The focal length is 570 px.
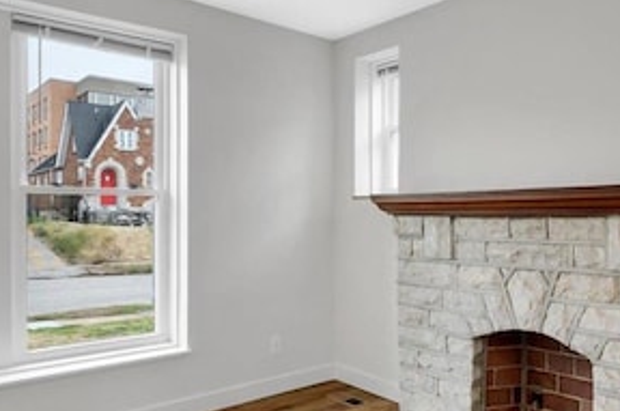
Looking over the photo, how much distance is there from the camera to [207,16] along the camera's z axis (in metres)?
3.76

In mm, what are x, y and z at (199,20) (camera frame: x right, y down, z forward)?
(-676, -1164, 3718)

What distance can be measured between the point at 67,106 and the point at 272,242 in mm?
1515

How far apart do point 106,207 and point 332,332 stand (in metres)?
1.86

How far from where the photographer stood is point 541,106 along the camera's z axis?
2.97m

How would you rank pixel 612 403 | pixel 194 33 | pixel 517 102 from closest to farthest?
pixel 612 403
pixel 517 102
pixel 194 33

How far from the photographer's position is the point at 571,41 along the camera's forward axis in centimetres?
282

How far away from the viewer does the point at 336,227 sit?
4352 millimetres

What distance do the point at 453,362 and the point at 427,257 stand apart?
0.63 m

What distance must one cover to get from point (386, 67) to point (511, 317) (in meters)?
2.08

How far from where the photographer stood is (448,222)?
3.23 meters

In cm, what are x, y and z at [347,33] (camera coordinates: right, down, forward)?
(30, -126, 421)

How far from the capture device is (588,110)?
9.01 feet

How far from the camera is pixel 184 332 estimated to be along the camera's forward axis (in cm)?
366

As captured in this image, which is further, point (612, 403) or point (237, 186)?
point (237, 186)

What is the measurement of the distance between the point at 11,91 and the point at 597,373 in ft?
10.6

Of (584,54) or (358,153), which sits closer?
(584,54)

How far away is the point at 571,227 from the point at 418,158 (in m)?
1.26

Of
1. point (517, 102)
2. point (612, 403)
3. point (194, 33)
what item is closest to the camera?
point (612, 403)

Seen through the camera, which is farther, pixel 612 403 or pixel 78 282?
pixel 78 282

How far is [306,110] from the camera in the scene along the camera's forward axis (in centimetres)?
423

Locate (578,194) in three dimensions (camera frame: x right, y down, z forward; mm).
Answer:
(1216, -47, 2472)

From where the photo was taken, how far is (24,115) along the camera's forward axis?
3230 mm
